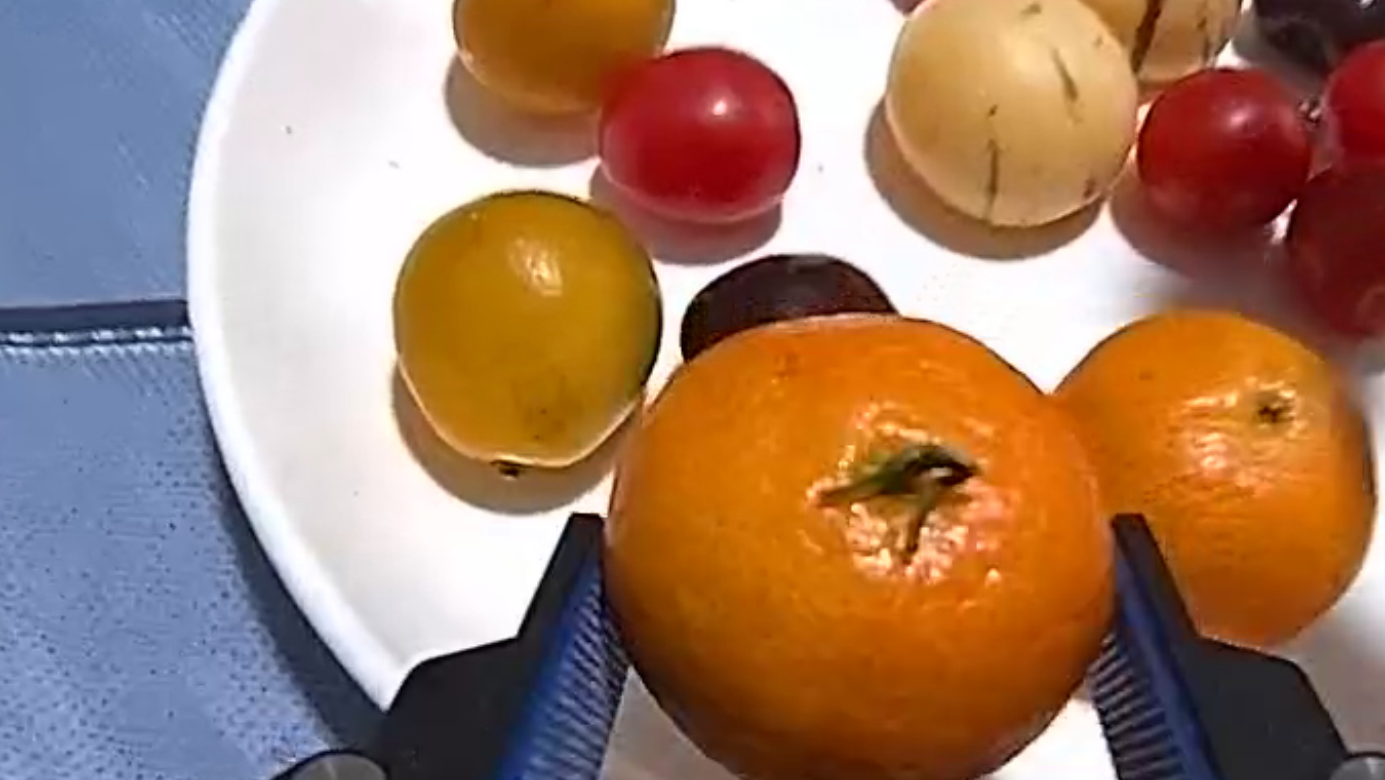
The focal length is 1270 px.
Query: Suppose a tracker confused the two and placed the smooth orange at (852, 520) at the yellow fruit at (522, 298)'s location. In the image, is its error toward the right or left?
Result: left
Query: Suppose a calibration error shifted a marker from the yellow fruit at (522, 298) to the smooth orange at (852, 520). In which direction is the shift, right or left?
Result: right
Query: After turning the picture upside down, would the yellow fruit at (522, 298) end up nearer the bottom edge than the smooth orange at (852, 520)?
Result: yes
